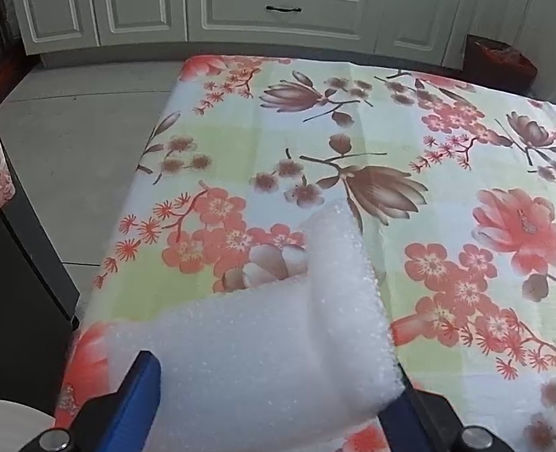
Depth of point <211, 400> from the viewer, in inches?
4 inches
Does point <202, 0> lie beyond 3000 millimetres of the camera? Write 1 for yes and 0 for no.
0
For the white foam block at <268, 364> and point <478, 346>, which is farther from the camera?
point <478, 346>
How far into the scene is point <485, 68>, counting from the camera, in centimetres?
129 centimetres
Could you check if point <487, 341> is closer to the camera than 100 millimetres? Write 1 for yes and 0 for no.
0
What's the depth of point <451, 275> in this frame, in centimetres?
21 centimetres
